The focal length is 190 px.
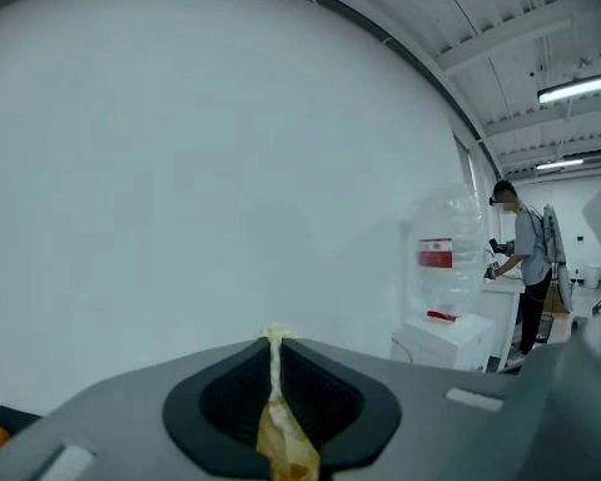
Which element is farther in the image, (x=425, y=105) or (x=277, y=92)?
(x=425, y=105)

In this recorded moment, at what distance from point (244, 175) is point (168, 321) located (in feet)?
1.424

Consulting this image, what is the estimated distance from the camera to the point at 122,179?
0.329 metres

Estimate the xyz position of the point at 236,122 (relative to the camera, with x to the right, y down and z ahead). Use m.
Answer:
(-0.179, -0.351, 0.483)

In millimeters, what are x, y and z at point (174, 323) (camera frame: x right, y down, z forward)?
(-307, 209, 380)

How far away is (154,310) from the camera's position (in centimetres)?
35.8

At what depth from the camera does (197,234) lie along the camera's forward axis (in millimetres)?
423

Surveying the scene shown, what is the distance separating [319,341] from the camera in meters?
0.597

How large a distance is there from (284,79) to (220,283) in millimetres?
735

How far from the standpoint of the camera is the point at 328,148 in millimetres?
649

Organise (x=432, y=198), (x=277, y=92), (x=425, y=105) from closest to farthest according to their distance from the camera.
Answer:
(x=277, y=92)
(x=432, y=198)
(x=425, y=105)

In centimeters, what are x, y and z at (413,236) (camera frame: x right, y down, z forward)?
(47.4, -2.0, 74.9)

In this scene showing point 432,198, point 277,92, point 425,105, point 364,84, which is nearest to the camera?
point 277,92

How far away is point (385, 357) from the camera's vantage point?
30.32 inches

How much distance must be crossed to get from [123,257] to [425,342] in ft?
3.231

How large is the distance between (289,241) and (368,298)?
1.337 feet

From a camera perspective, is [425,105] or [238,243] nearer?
[238,243]

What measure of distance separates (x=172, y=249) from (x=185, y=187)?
162mm

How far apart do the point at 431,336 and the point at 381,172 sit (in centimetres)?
67.4

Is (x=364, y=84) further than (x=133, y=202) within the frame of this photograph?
Yes

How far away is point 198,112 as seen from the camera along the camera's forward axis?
0.428 meters

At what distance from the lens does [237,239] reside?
1.559 ft

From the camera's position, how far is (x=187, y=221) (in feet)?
1.351
